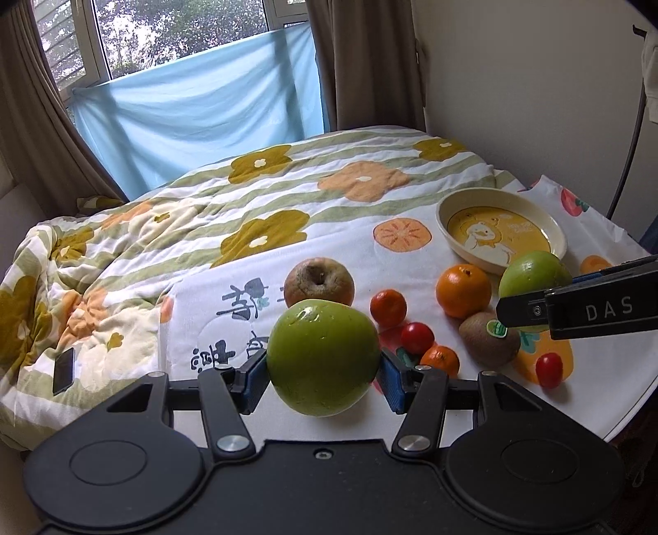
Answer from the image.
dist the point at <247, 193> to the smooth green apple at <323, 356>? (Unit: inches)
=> 39.1
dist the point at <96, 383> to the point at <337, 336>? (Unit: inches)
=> 26.0
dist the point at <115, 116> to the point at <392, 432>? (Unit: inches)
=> 68.3
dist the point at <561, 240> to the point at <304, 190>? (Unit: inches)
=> 29.9
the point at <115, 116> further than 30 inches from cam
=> Yes
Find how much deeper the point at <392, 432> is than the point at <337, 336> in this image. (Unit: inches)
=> 4.5
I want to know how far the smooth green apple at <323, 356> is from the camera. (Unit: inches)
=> 4.7
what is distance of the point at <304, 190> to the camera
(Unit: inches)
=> 36.8
